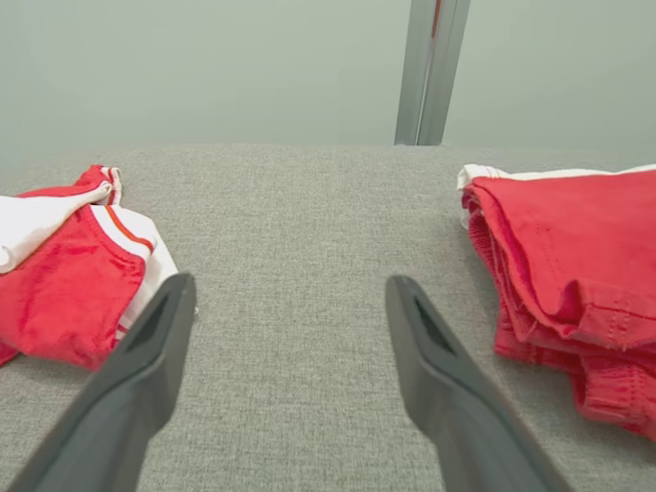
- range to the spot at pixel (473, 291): 10.1 inches.
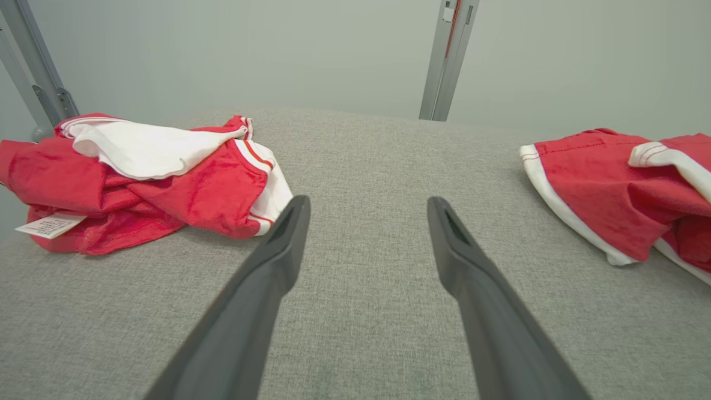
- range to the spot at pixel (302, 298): 7.4 inches.
